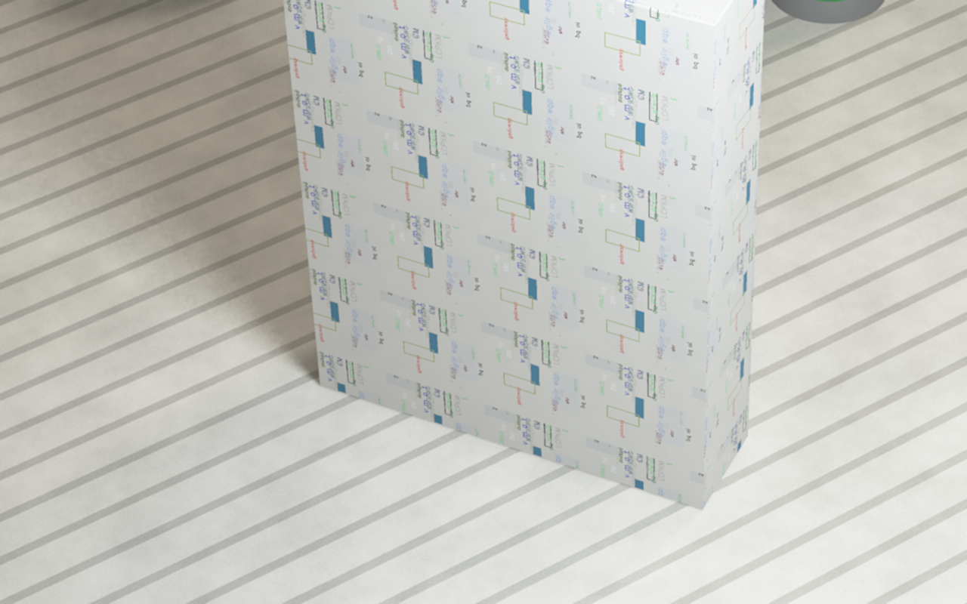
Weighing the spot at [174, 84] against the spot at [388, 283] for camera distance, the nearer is the spot at [388, 283].
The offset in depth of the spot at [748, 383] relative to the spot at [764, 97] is -0.7 ft.
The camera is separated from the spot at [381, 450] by 4.5 ft.
